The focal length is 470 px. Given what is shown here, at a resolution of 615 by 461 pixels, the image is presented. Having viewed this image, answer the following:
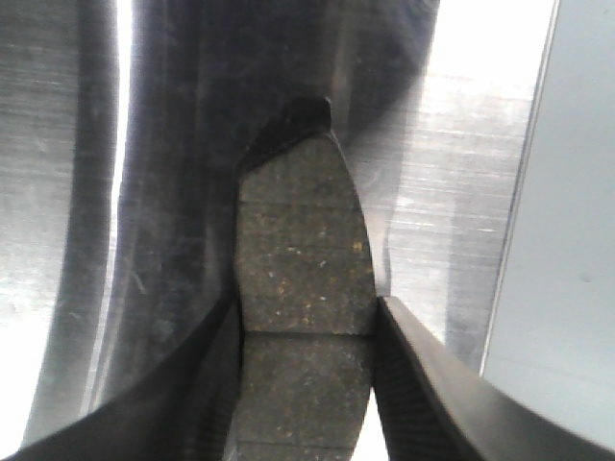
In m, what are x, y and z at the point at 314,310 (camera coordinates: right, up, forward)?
(0.002, -0.022, 0.110)

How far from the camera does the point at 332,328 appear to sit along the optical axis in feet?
0.361

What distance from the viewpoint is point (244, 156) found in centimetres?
12.3

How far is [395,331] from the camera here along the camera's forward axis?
3.87 inches

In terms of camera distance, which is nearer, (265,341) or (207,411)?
(207,411)

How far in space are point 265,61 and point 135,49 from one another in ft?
0.102

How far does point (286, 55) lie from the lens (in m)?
0.117

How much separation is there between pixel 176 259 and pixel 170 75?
1.88 inches

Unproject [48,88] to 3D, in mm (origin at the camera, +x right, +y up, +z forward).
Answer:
(-63, 31, 116)

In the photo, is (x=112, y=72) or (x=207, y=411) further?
(x=112, y=72)

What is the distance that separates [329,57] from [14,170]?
0.273ft

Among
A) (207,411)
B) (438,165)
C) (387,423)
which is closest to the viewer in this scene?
(207,411)

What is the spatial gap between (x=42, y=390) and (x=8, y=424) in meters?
0.017

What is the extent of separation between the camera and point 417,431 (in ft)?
0.258

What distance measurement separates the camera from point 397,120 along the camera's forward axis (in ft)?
0.394

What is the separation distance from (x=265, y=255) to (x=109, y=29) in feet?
0.215

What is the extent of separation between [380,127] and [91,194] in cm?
7.6

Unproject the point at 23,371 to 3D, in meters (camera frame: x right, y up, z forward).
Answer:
(-0.080, -0.044, 0.135)

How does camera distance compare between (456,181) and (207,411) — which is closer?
(207,411)

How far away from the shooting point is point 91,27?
0.372ft

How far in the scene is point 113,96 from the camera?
11.7 cm

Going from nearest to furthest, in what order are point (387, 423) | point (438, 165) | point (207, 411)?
point (207, 411)
point (387, 423)
point (438, 165)

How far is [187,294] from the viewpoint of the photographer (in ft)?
0.429
